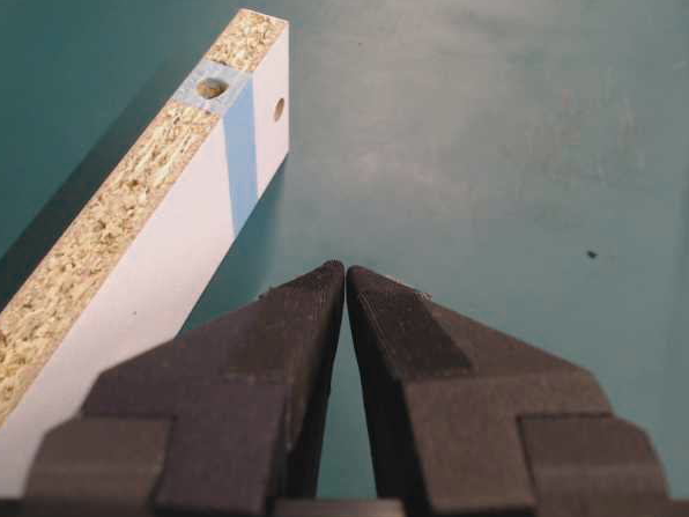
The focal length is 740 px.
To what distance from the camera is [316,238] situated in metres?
0.23

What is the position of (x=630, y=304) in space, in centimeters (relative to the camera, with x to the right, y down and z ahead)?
(8.5, 1.4, 22.1)

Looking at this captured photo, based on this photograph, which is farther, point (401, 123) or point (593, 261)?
point (401, 123)

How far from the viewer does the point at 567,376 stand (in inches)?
3.17

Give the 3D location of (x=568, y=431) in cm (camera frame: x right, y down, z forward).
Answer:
(2.2, 1.7, 7.2)

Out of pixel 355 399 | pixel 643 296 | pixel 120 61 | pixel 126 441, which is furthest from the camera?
pixel 120 61

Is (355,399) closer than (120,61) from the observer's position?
Yes

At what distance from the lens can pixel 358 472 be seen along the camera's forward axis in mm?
185

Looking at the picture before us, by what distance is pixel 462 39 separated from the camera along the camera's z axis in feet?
0.95

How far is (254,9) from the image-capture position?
0.29 meters

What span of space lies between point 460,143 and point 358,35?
67 millimetres

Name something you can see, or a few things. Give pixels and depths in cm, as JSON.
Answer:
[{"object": "board", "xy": [168, 234], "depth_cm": 18.0}]

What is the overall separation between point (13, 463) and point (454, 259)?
135mm

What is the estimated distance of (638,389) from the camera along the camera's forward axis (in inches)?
8.04

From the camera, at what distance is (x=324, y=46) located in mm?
282

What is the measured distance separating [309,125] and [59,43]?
103mm

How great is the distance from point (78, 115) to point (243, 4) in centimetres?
8.5

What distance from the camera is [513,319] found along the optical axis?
0.21 metres
